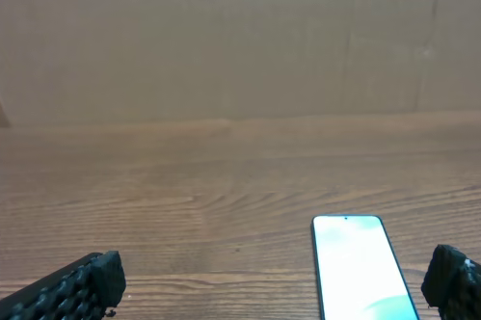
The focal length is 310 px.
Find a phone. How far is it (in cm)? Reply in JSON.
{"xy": [364, 297], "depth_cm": 26.9}
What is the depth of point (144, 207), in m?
0.39
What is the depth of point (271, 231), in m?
0.34
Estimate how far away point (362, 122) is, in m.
0.58
